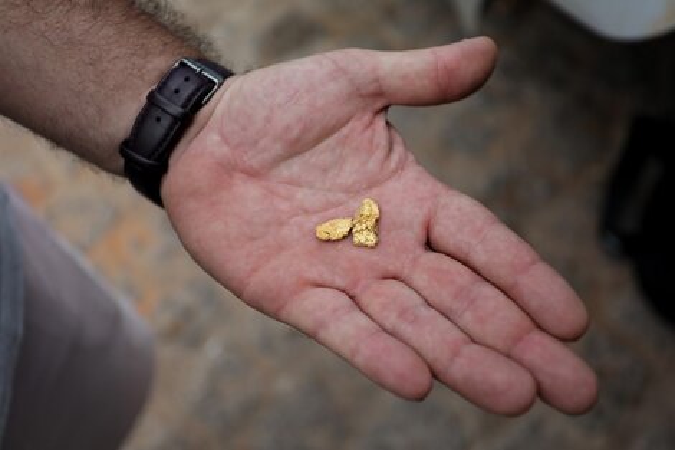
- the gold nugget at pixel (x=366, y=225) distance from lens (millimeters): 533
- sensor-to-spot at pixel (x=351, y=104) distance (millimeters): 553
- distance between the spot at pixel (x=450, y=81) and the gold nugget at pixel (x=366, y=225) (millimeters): 67
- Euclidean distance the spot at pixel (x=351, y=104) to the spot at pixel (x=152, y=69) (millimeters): 87
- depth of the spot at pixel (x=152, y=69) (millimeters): 568
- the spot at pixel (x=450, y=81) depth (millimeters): 540
